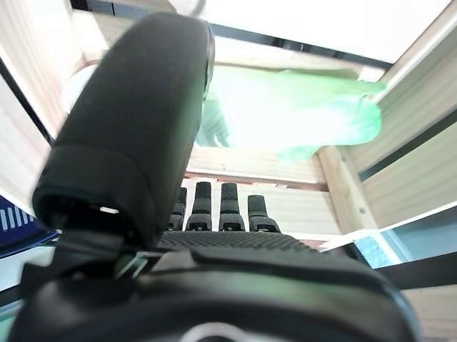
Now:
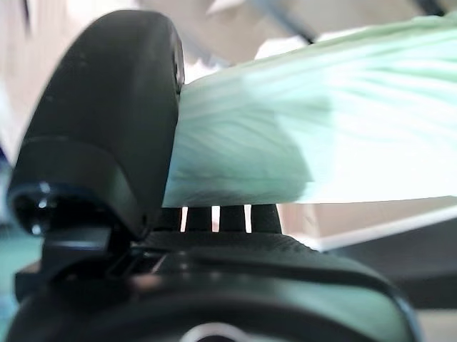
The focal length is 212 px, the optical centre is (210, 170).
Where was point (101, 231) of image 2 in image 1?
on the gripper
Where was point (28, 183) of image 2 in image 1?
on the gripper
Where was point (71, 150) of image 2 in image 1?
on the gripper
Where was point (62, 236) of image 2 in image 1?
on the gripper
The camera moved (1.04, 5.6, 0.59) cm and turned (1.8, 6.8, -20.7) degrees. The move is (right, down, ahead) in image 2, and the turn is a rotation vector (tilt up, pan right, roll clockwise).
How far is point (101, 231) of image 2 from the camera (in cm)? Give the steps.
In image 1: it moves with the camera, so can't triangulate
Depth ≈ 5.2 cm
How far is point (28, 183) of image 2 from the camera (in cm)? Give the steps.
In image 1: it moves with the camera, so can't triangulate
Depth ≈ 4.5 cm
